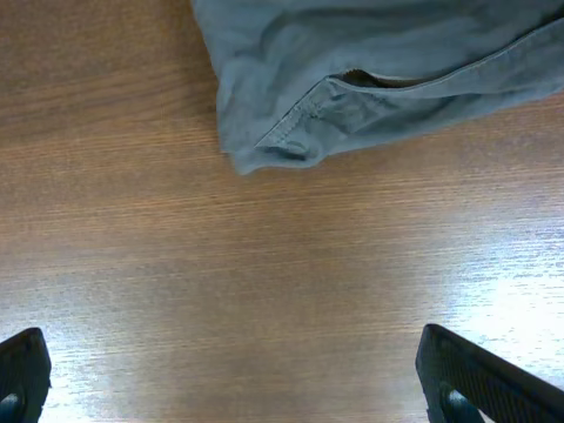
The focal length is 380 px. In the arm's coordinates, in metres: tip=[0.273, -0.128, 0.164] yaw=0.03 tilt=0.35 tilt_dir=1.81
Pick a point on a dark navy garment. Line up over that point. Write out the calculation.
Dark navy garment: at (350, 74)
Going straight down, the gripper lands at: (254, 231)
Offset right in the picture: about 0.051 m
Offset up in the picture: about 0.095 m
Picture right, in the arm's axes = (cos(yaw), sin(yaw)) = (cos(0.03), sin(0.03)) = (1.000, 0.030)
Picture up, in the arm's axes = (-sin(yaw), cos(yaw)) = (-0.030, 1.000)
Move = offset right * picture right + offset up * picture up = 0.051 * (1.000, 0.030) + 0.095 * (-0.030, 1.000) = (0.048, 0.097) m
Goal = tip + move = (0.273, -0.128) + (0.048, 0.097) = (0.321, -0.031) m
Distance to move = sqrt(0.048^2 + 0.097^2) = 0.108 m
Lined up already (within 0.02 m)? 0.108 >= 0.02, so no
